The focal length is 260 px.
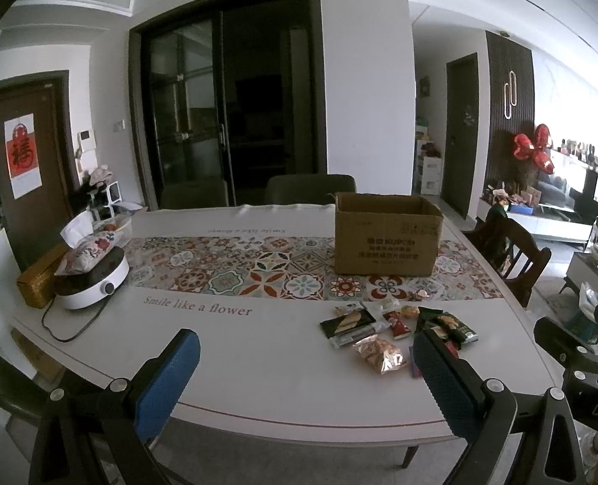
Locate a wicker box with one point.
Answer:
(36, 279)

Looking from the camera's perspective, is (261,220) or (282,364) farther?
(261,220)

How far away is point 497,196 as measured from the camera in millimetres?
1949

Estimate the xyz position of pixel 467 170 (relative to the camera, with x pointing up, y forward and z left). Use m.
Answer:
(0.920, 2.609, -2.056)

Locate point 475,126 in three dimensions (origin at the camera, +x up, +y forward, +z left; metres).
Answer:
(1.402, 2.278, -2.033)

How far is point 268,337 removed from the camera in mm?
419

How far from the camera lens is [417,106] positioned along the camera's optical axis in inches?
149.38

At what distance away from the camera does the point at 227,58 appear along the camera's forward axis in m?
1.513

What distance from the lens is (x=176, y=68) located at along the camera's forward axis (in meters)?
1.534

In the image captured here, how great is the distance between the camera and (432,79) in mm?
3152

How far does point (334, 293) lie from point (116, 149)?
2.300 metres

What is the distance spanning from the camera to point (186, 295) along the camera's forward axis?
53.3 centimetres

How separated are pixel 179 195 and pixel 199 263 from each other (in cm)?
62.2

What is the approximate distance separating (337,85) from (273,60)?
55.0 cm

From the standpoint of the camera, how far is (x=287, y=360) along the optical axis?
373mm

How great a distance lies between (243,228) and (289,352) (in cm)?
54.7

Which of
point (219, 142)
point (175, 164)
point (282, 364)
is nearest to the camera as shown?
point (282, 364)

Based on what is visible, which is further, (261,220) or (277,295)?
(261,220)

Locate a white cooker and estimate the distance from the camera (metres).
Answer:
[93, 281], 0.483 metres
